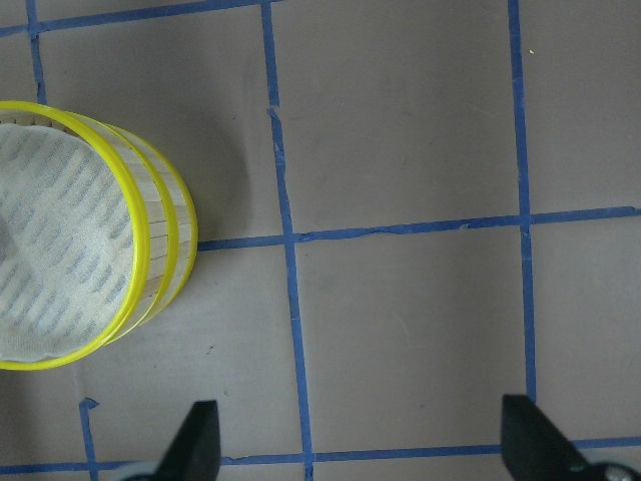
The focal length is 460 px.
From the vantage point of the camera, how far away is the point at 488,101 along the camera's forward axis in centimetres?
45.1

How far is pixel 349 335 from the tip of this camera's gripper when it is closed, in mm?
329

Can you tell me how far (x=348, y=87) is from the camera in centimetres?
45.9

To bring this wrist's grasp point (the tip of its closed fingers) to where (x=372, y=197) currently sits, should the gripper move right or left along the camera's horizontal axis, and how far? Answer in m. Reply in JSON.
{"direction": "right", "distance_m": 0.035}

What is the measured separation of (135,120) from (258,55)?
0.144 meters

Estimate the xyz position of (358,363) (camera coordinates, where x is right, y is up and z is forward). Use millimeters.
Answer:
(33, -133, 488)

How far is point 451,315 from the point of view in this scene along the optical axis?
47.6cm

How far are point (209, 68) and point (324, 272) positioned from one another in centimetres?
23.6

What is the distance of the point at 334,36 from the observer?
45.4 centimetres

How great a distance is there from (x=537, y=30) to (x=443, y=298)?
0.901 ft

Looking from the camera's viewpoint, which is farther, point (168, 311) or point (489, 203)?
point (168, 311)

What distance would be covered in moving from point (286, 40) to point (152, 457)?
47.0 cm

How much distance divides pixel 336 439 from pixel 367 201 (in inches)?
10.12

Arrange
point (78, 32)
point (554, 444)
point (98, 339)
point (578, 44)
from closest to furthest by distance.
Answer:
1. point (554, 444)
2. point (98, 339)
3. point (578, 44)
4. point (78, 32)

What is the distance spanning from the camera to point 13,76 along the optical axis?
0.480 m

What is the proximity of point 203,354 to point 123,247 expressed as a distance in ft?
0.520

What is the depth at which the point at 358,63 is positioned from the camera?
456mm

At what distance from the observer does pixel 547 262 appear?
46.4 centimetres

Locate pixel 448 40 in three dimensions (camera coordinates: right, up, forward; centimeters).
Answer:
(11.8, 19.0, 44.8)

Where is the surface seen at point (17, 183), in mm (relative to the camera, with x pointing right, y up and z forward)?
(-267, 46, 399)

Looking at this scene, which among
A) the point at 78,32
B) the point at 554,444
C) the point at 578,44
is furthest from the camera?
the point at 78,32

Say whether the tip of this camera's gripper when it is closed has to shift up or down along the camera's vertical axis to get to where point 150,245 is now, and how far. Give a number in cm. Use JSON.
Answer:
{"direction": "up", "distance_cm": 5.4}

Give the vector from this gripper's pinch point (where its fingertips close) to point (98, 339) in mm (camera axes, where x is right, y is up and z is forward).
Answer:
(-194, -22, 212)

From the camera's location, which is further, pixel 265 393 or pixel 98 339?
pixel 265 393

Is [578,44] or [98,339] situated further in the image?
[578,44]

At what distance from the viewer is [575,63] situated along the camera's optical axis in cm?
44.2

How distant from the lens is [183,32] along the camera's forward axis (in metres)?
0.464
